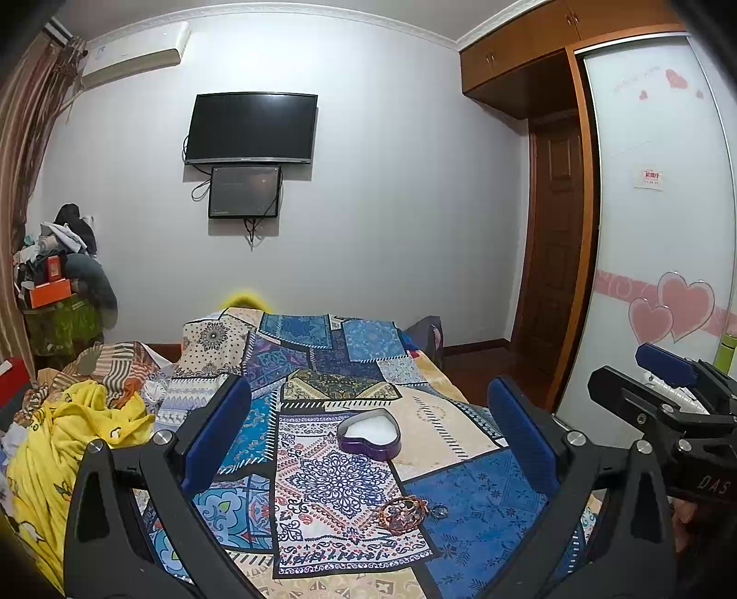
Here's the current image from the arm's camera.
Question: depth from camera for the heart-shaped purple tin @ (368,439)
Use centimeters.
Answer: Around 40.2 centimeters

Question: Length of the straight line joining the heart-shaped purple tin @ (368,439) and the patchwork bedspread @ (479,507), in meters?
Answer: Around 0.201 meters

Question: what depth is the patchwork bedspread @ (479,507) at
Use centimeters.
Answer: Around 25.9 centimeters

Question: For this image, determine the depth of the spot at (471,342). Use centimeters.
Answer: Around 219.1 centimeters

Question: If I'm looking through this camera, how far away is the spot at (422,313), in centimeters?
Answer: Around 195.4 centimeters

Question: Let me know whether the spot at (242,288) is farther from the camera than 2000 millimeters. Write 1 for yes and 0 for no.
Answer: 0

